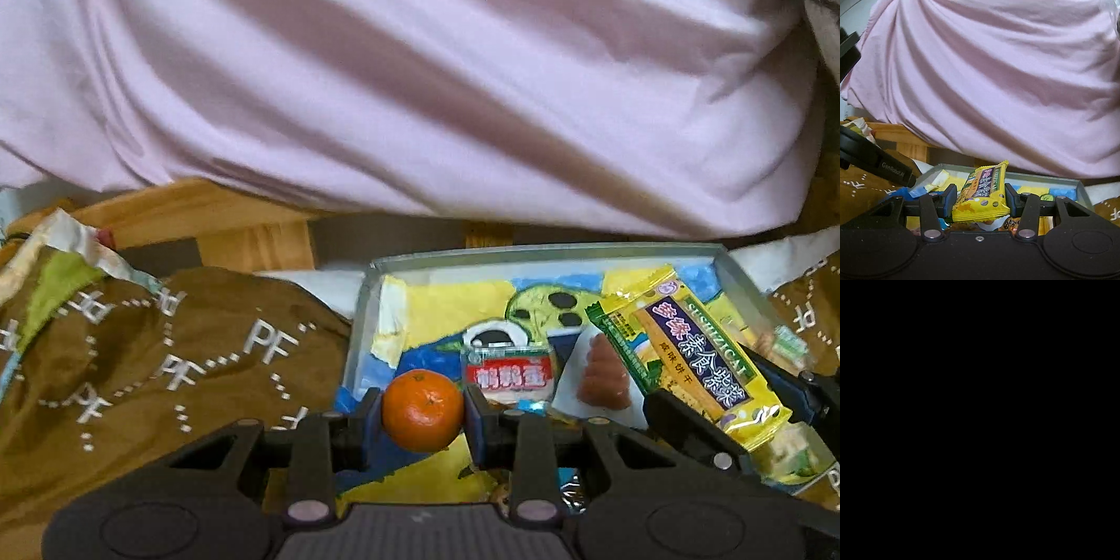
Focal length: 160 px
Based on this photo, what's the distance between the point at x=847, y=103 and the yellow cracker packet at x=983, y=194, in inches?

26.2 in.

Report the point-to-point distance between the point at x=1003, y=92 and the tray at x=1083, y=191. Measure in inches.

12.2 in.

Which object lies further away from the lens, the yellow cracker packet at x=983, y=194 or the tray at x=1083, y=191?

The tray.

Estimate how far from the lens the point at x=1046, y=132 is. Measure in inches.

14.1 in.

